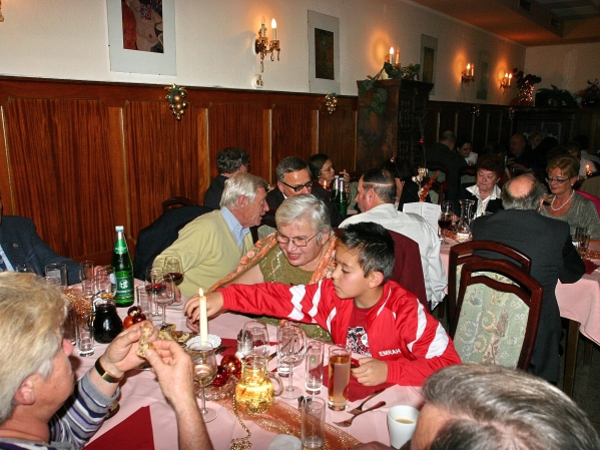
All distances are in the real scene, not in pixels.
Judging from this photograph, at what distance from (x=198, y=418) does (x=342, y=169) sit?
6530 mm

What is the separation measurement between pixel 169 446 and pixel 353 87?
22.8 ft

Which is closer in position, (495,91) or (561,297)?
(561,297)

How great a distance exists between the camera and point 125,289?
239 centimetres

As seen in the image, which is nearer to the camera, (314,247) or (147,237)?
(314,247)

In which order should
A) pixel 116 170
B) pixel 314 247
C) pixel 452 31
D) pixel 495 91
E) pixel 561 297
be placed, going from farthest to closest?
pixel 495 91
pixel 452 31
pixel 116 170
pixel 561 297
pixel 314 247

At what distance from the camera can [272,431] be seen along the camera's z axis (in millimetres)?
1335

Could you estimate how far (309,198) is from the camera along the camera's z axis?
7.79ft

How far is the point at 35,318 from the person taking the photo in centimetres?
100

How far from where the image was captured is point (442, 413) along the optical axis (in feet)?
2.41

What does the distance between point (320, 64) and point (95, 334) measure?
566 cm

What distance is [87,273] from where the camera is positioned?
7.98 feet

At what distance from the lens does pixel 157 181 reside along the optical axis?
4.85 m

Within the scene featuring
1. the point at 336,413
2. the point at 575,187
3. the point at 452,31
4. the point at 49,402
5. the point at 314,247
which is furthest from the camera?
the point at 452,31

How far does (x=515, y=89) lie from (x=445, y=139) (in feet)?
22.4

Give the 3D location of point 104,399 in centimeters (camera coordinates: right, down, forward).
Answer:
(-58, 52, 136)

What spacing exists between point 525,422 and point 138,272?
9.39 ft

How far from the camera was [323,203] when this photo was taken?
7.79 feet

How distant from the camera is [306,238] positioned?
2328 mm

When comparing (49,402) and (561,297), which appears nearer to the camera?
(49,402)

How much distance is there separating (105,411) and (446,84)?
10.0 metres

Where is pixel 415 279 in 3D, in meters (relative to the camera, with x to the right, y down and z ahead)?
(0.61, 0.29, 2.43)

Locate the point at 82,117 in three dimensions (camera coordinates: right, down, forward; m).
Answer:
(-1.95, -0.96, 4.11)
